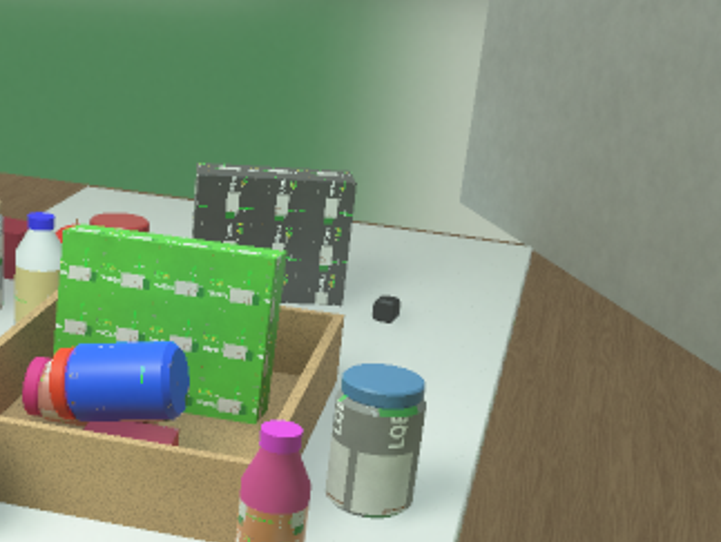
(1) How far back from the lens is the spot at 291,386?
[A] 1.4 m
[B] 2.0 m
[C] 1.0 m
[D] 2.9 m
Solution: [A] 1.4 m
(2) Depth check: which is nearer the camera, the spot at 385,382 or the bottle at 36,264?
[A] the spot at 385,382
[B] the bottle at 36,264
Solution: [A] the spot at 385,382
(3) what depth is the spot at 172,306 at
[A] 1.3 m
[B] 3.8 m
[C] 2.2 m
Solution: [A] 1.3 m
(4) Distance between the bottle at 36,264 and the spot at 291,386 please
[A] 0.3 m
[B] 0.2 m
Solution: [A] 0.3 m
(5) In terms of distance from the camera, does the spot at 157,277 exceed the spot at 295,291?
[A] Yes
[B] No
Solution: [B] No
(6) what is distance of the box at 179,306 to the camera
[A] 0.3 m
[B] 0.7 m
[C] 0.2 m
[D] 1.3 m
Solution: [D] 1.3 m
